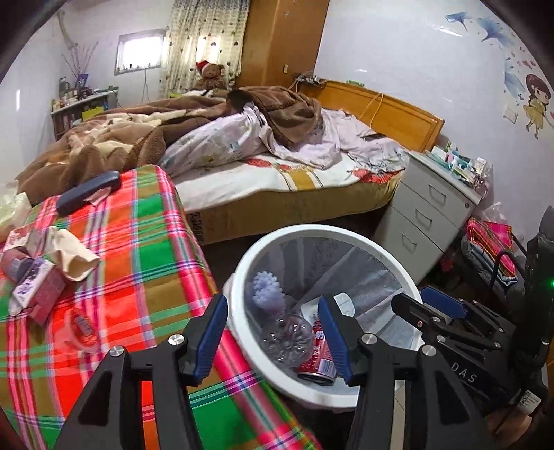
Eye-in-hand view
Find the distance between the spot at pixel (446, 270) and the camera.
roughly 0.826 m

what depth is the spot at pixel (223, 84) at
roughly 1.891 m

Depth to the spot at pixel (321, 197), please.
roughly 0.726 m

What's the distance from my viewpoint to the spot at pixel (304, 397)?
roughly 0.138 m

